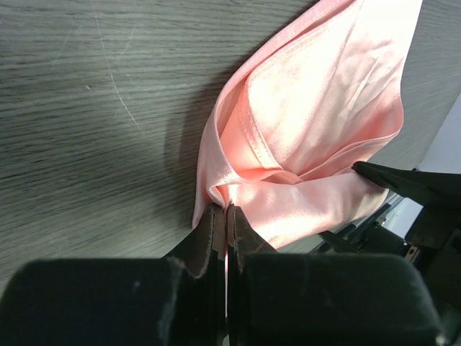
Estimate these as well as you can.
the shiny salmon-pink satin napkin @ (312, 104) lateral displacement from the fingertips ... right by 60 mm
the shiny salmon-pink satin napkin @ (312, 104) ahead of fingertips along the tool axis ... 79 mm
